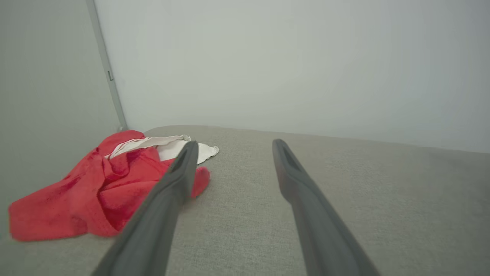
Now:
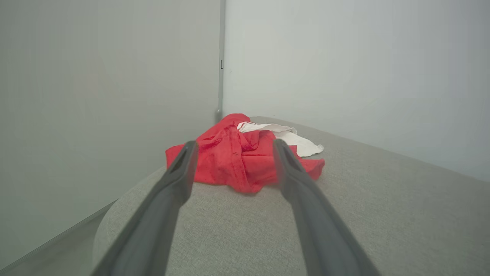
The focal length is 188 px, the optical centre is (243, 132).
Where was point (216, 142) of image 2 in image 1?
[77, 178]
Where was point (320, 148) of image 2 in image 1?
[215, 149]
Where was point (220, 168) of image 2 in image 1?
[73, 216]
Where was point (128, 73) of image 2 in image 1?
out of view
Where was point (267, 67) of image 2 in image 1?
[162, 71]
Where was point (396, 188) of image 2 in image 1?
hidden
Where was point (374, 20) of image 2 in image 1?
[250, 11]
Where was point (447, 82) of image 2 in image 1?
[323, 60]
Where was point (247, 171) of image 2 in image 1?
[109, 209]
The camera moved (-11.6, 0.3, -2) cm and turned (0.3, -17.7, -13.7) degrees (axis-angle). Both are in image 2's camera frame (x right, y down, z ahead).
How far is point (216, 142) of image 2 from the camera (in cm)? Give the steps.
Match in image 1: (77, 178)
Lens distortion: too large to triangulate
Estimated depth ~ 36.2 cm
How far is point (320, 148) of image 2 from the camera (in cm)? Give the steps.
Match in image 1: (215, 149)
Lens distortion: small
Without the rotation = (215, 149) rotated by (-0.3, 17.7, 13.7) degrees = (270, 150)
Shift in x = 270 - 320 = -50 px
Pixels from centre = 270 - 243 = 27 px
Depth = (focal length * move right - pixels from centre * move ahead) / shift = (188 * (-11.6) - 27 * (-2)) / (-50) = (-2180.8 - (-54)) / (-50) = -2126.8 / (-50) = 42.5 cm
